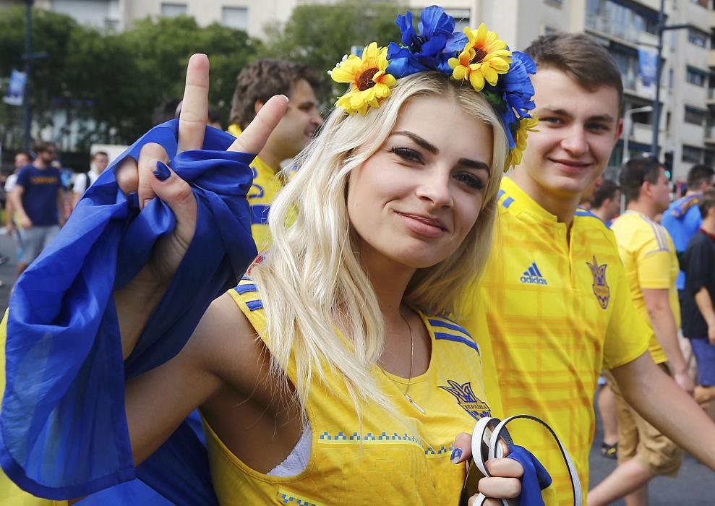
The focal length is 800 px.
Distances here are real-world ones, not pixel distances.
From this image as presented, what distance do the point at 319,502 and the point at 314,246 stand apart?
0.56 meters

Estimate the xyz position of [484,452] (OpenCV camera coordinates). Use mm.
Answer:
(258, 405, 1613)

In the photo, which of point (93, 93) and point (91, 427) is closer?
point (91, 427)

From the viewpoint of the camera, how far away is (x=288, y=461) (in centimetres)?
159

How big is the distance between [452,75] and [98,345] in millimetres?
1084

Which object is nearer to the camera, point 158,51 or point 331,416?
point 331,416

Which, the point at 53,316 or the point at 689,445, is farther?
the point at 689,445

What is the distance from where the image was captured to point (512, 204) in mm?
2566

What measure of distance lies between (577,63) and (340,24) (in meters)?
36.7

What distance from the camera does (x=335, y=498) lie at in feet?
5.18

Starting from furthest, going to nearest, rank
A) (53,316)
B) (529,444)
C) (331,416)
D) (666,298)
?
1. (666,298)
2. (529,444)
3. (331,416)
4. (53,316)

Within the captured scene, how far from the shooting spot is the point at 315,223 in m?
1.84

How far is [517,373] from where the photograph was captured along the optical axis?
7.70ft

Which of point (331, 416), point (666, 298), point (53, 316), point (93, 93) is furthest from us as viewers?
point (93, 93)

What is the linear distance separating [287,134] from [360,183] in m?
3.08

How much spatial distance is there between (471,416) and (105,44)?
1493 inches

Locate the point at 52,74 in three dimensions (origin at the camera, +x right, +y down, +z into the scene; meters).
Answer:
(-13.81, -8.07, 36.06)

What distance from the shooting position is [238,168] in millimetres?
1336

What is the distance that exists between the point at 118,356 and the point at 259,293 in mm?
484

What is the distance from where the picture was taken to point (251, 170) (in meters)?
1.39

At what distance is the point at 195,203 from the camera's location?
49.6 inches

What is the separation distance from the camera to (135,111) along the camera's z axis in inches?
1500

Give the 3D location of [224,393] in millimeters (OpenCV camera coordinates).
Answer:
(-265, 280, 1587)
